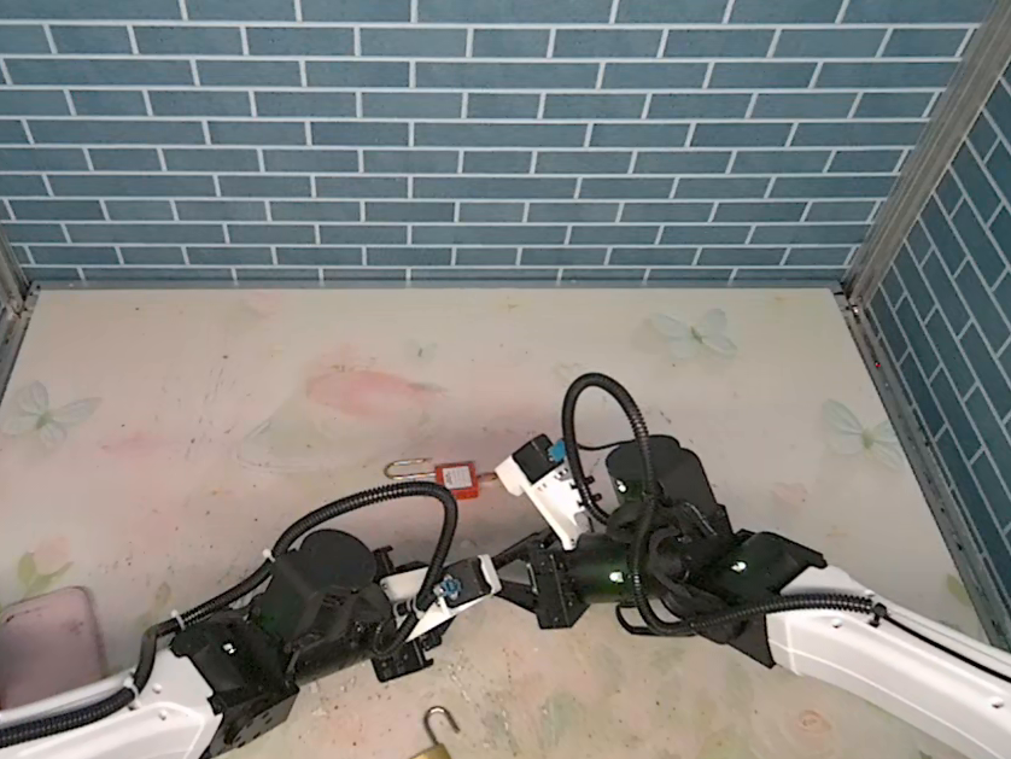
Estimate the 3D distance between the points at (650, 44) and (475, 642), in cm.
68.1
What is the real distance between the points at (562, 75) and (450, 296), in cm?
34.3
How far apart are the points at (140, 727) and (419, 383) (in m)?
0.656
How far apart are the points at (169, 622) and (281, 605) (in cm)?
9.2
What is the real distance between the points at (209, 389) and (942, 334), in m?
0.916
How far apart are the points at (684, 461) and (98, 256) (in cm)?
89.3
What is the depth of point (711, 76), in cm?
102.7
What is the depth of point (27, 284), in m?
1.269
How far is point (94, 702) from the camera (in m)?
0.525
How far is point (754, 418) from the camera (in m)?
1.104
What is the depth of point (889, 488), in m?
1.046
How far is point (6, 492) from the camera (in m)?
1.041
